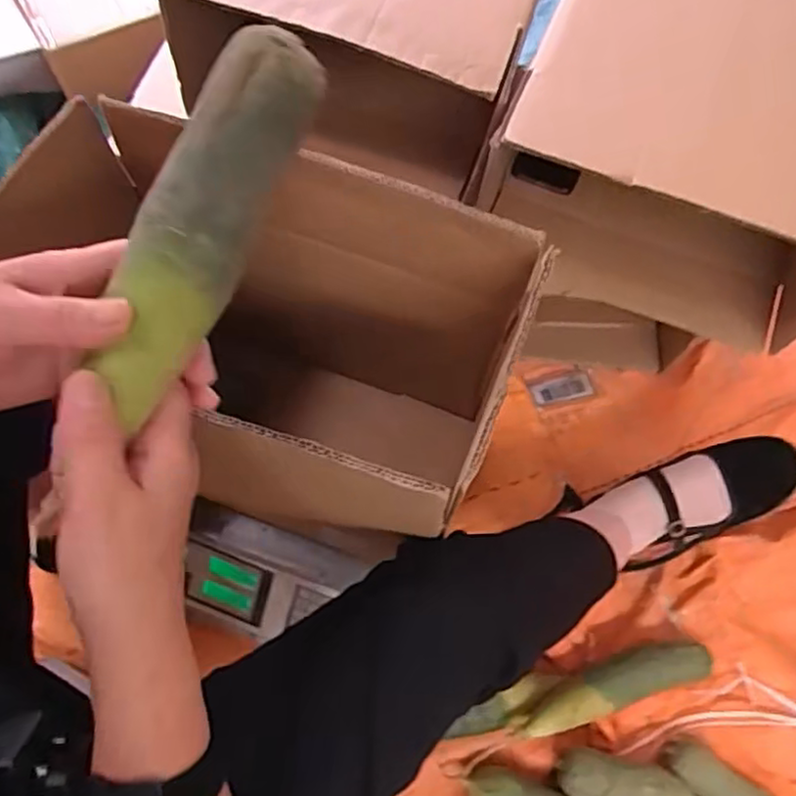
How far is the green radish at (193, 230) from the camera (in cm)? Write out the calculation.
Edges: (296, 35), (120, 426)
Real span ≈ 19.5 cm
Span in the image = √((296 − 120)² + (426 − 35)²) = 429 px
Focal length ≈ 680 px
Distance = focal length × real span ÷ span in the image = 680 × 19.5 ÷ 429 = 30.9 cm
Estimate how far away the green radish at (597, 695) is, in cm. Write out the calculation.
Edges: (508, 727), (706, 649)
Real span ≈ 23.5 cm
Span in the image = √((706 − 508)² + (727 − 649)²) = 213 px
Distance = focal length × real span ÷ span in the image = 680 × 23.5 ÷ 213 = 75.0 cm
